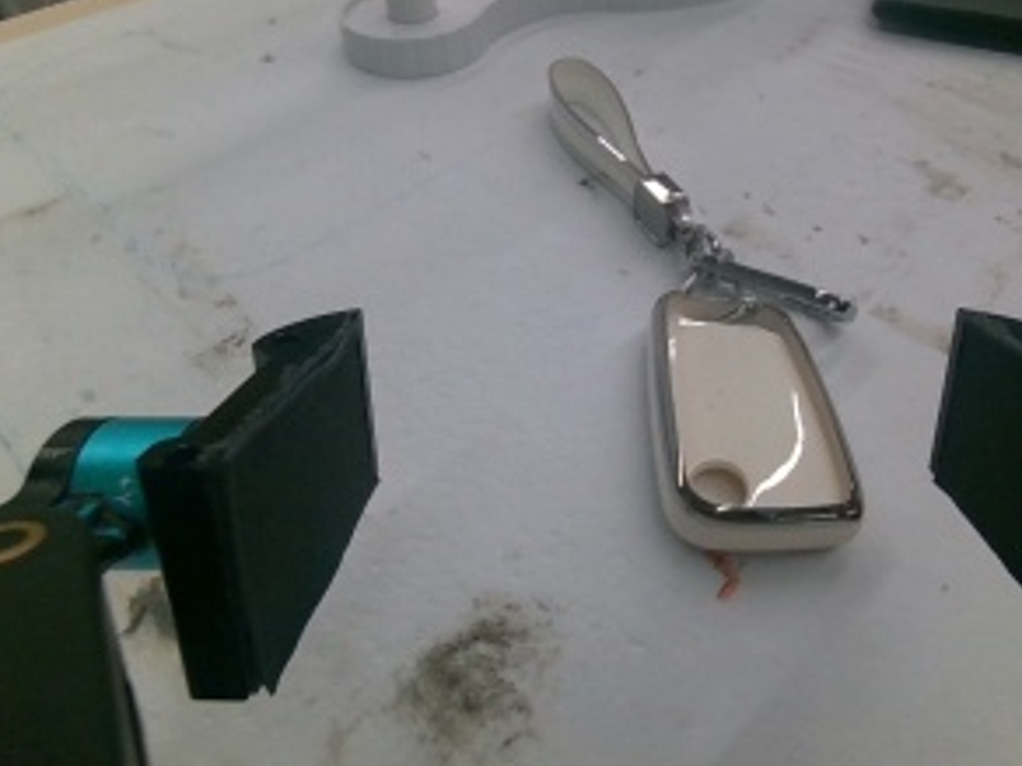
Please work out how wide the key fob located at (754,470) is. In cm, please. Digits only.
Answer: 4.0
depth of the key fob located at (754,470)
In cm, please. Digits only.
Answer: 16.0
